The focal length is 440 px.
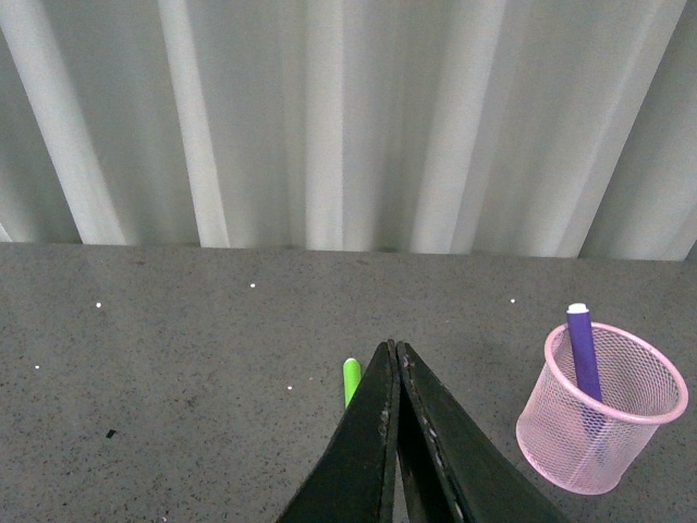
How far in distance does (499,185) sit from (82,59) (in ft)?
1.684

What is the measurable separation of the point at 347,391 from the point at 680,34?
0.540 meters

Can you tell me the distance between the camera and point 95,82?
472mm

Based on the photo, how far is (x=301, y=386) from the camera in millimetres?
395

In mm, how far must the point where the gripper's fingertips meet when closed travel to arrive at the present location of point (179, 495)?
280

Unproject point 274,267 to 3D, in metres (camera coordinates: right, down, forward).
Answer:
(-0.094, -0.001, 0.556)

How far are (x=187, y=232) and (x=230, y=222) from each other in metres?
0.098

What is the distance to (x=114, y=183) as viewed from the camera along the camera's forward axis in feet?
1.747

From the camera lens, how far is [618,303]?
52.6 cm

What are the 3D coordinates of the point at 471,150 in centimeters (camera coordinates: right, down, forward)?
(14.2, -13.6, 50.4)

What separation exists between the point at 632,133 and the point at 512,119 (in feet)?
0.591

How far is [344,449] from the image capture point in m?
0.066

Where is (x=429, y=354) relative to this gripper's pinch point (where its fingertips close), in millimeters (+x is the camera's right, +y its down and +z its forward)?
(73, 66, 337)

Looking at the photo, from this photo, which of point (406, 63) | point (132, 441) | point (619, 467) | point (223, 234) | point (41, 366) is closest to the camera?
point (619, 467)

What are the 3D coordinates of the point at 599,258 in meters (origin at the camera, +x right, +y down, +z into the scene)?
(0.356, -0.013, 0.612)

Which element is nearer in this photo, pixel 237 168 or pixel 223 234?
pixel 237 168

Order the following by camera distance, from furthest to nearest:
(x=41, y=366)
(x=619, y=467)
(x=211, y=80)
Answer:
(x=211, y=80) → (x=41, y=366) → (x=619, y=467)

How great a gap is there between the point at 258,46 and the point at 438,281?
0.343 metres

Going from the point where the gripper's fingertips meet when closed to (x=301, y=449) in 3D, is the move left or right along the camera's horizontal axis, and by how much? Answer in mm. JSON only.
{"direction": "left", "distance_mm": 46}

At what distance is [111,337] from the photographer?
1.436 ft

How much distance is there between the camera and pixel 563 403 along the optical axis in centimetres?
29.5

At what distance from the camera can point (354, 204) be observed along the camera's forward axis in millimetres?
548

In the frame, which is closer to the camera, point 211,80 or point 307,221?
point 211,80

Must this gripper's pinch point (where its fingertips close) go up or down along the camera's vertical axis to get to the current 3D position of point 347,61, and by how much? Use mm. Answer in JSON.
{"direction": "up", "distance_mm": 230}

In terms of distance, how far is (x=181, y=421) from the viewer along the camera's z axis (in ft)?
1.175

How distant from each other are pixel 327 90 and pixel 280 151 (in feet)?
0.409

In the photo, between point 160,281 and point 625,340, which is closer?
point 625,340
